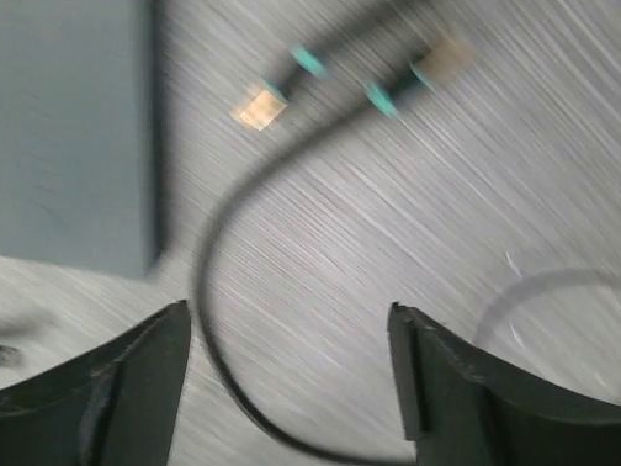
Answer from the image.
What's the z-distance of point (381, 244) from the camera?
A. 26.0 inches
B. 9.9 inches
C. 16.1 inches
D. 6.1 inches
B
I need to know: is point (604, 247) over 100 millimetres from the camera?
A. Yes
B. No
A
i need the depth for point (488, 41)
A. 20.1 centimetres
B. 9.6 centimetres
A
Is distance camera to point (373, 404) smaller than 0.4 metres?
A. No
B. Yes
B
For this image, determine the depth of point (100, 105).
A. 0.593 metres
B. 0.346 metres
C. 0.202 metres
C
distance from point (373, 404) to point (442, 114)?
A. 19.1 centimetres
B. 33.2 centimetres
A
